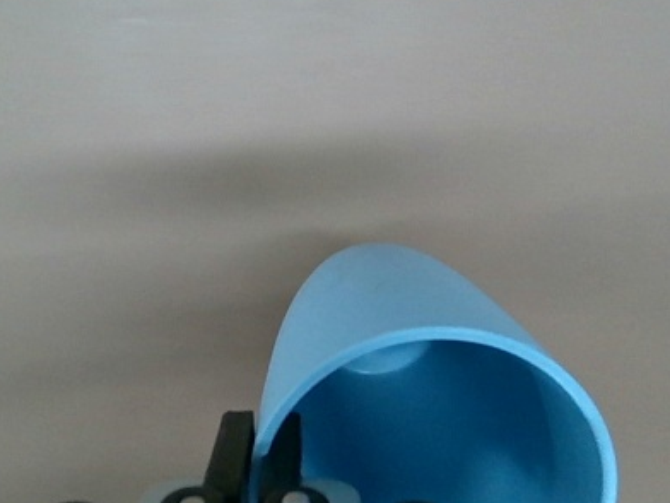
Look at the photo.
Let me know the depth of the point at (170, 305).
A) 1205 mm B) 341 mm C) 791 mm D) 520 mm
B

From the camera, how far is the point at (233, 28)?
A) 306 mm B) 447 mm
A

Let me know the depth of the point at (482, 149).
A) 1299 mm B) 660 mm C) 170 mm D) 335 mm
D

